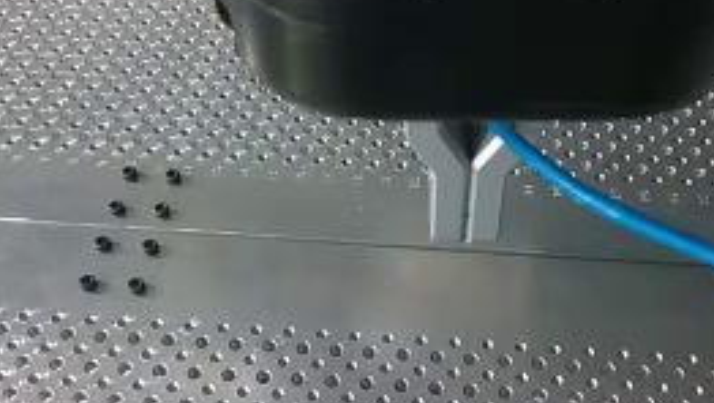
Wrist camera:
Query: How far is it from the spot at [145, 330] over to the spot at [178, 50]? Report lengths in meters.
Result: 0.257
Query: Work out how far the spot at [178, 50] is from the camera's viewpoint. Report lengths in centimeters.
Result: 66.9
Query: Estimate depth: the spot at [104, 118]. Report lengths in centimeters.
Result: 62.2
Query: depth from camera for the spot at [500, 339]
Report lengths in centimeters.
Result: 49.7
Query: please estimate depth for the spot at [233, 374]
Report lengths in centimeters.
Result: 49.1
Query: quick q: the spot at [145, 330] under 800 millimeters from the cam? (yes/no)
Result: Yes
